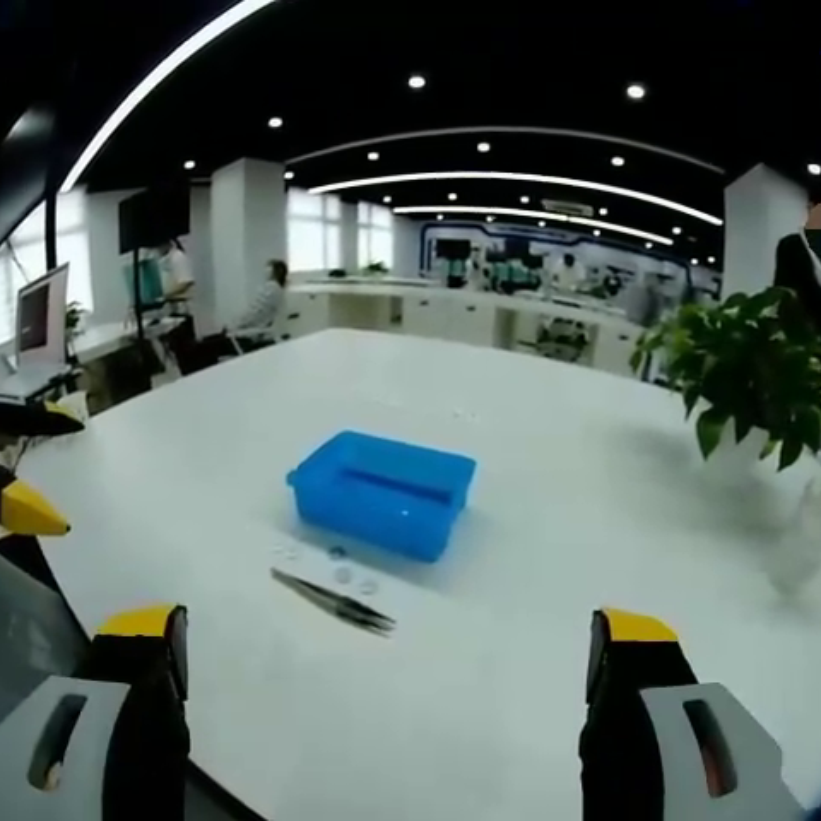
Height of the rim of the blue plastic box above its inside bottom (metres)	0.048
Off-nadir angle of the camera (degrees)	67
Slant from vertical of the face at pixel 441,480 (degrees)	10
